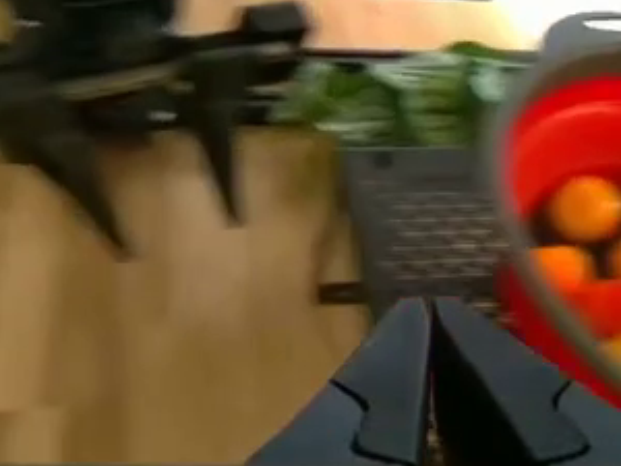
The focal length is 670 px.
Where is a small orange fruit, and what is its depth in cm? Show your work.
Pixel: (588, 206)
Endpoints: (587, 177), (587, 241)
Apparent size = 241 - 177 = 64 px
True size: about 3.0 cm
Distance = focal length * true size / apparent size = 670 * 3.0 / 64 = 31.4 cm
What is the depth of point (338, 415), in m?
0.067
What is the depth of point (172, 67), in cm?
31.3
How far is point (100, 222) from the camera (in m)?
0.286
